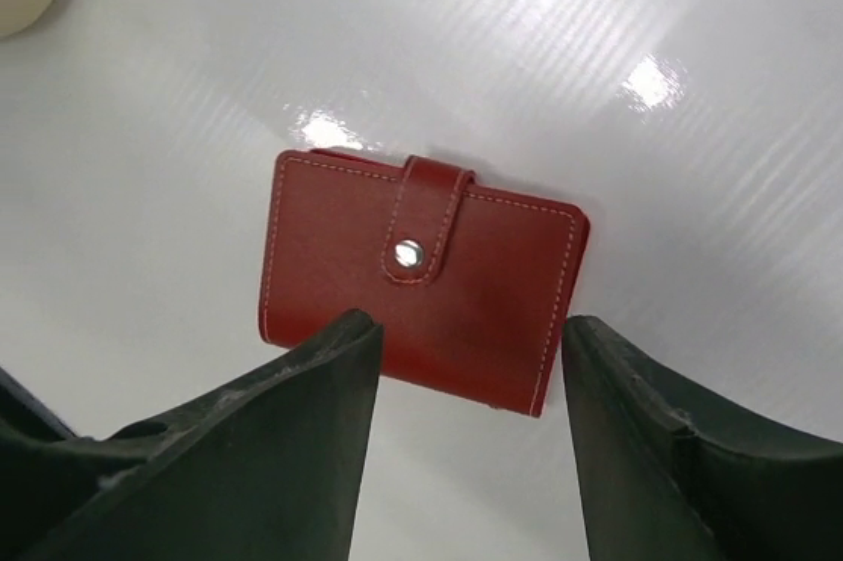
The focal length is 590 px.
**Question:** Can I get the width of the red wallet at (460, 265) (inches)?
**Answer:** I'd put it at 4.0 in.

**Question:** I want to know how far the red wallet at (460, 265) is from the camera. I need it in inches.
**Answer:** Around 7.6 in.

